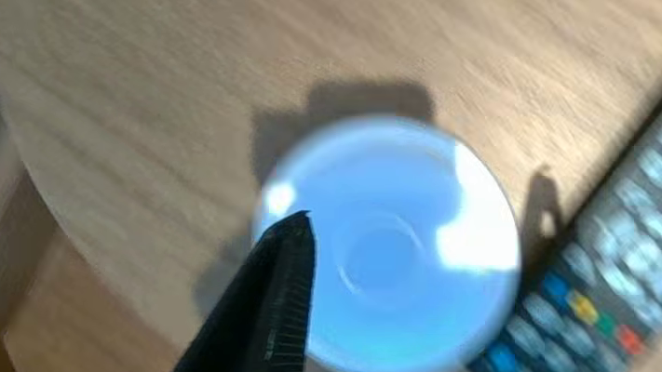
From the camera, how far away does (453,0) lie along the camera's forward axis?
0.710 ft

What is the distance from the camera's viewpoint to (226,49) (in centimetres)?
23.4

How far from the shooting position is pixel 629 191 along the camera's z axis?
0.201 metres

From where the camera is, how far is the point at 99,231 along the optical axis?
0.824ft

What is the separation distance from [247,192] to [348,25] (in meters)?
0.075

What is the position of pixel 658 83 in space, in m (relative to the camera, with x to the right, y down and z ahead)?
(0.119, -0.038, 0.205)

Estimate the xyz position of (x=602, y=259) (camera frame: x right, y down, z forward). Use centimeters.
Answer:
(9.9, 2.6, 20.6)

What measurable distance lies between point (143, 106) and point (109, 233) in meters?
0.054

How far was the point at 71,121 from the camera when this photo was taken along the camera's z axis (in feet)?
0.816

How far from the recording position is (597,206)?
204 millimetres

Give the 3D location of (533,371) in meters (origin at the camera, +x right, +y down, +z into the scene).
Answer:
(0.078, 0.071, 0.219)

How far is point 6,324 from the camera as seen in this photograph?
367 mm

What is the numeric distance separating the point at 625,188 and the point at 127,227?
19.2 cm

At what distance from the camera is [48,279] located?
1.192ft

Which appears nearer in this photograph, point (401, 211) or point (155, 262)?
point (401, 211)

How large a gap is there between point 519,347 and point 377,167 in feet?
0.307

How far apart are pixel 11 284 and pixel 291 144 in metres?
0.208

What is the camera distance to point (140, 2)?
0.239m

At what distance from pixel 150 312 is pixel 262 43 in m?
0.119
